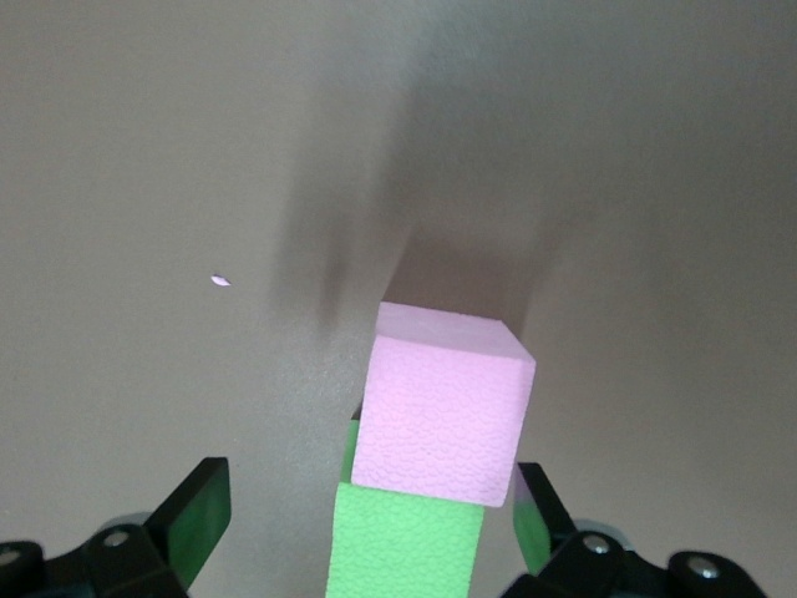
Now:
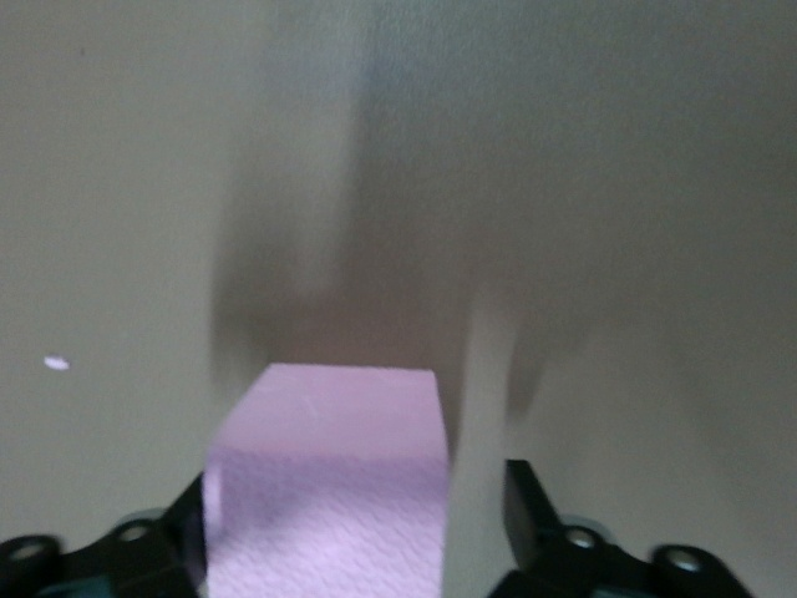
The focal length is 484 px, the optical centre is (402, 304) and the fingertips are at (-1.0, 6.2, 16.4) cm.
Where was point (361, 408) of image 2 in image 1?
[467, 334]
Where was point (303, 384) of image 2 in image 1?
[414, 315]
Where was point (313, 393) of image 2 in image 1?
[424, 320]
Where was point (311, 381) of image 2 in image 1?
[419, 315]
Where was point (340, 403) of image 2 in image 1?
[452, 329]
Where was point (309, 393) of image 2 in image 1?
[421, 320]
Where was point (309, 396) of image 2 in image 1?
[423, 322]
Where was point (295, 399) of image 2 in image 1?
[415, 322]
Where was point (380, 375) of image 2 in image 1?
[466, 318]
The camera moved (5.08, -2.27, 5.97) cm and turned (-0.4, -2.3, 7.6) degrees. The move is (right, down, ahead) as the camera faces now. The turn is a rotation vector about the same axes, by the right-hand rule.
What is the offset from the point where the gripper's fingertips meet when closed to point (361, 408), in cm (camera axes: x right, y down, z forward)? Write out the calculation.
Same point in image 1: (467, 334)
Lens distortion: small
Without the rotation = (467, 334) rotated by (0.4, 2.3, -7.6) degrees = (490, 321)
Shift in x = 490 − 361 = 129 px
Pixels from centre = 490 − 402 = 88 px
Depth = (focal length × move right − pixels from centre × move ahead) / shift = (484 × 5.08 − 88 × 5.97) / 129 = (2458.72 − 525.36) / 129 = 1933.36 / 129 = 15.0 cm
Right of the camera = (x − centre x) × depth / focal length = (361 − 402) × 15.0 / 484 = -1.3 cm
Down from the camera = (y − centre y) × depth / focal length = (408 − 304) × 15.0 / 484 = 3.2 cm
From the fingertips = (right, down, depth) − fingertips = (-1.3, 3.2, 15.0) − (-1.0, 6.2, 16.4) = (-0.3, -3.0, -1.4) cm
Between the fingers? no
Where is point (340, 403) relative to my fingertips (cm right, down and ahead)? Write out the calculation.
Same point in image 1: (452, 329)
Lens distortion: small
Without the rotation = (452, 329) rotated by (0.4, 2.3, -7.6) degrees = (474, 318)
Shift in x = 474 − 340 = 134 px
Pixels from centre = 474 − 402 = 72 px
Depth = (focal length × move right − pixels from centre × move ahead) / shift = (484 × 5.08 − 72 × 5.97) / 134 = (2458.72 − 429.84) / 134 = 2028.88 / 134 = 15.1 cm
Right of the camera = (x − centre x) × depth / focal length = (340 − 402) × 15.1 / 484 = -1.9 cm
Down from the camera = (y − centre y) × depth / focal length = (403 − 304) × 15.1 / 484 = 3.1 cm
From the fingertips = (right, down, depth) − fingertips = (-1.9, 3.1, 15.1) − (-1.0, 6.2, 16.4) = (-0.9, -3.1, -1.3) cm
Between the fingers? no
